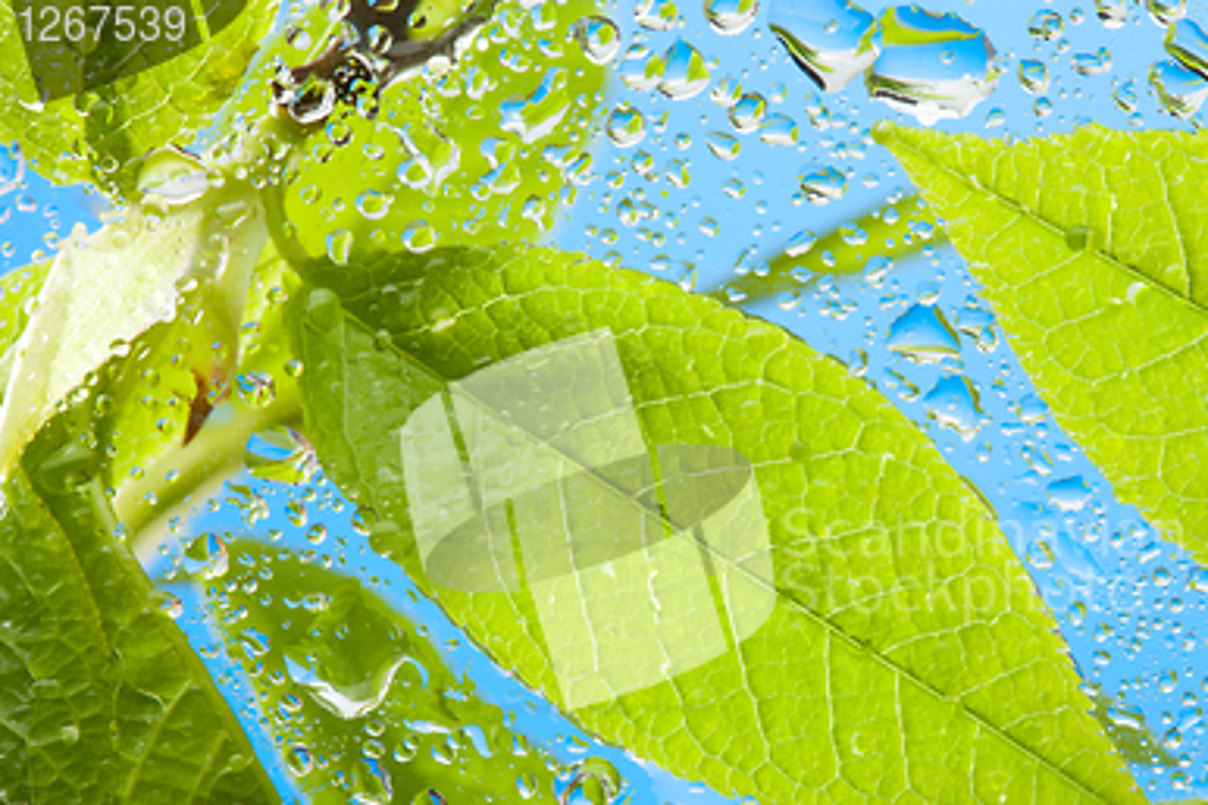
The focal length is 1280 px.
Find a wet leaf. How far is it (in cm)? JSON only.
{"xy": [821, 596], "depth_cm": 7.1}
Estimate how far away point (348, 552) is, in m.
0.09
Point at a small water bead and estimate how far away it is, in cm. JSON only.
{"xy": [352, 684], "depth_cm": 8.7}
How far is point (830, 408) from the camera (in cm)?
7.1
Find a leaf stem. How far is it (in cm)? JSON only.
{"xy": [198, 465], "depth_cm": 8.8}
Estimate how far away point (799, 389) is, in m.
0.07
